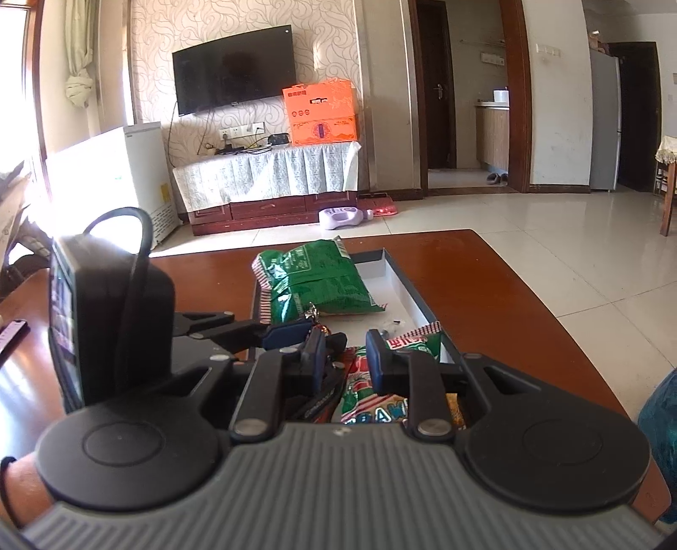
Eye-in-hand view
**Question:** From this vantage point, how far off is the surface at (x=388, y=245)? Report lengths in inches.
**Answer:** 21.5 in

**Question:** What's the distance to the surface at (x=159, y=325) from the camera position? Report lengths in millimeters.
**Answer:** 87 mm

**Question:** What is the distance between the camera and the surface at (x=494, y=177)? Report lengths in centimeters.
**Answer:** 287.2 cm

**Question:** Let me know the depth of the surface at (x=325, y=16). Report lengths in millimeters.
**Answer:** 1812 mm

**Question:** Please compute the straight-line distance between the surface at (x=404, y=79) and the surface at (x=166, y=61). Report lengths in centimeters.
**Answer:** 190.0 cm

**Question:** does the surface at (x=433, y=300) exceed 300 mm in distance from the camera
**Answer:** yep

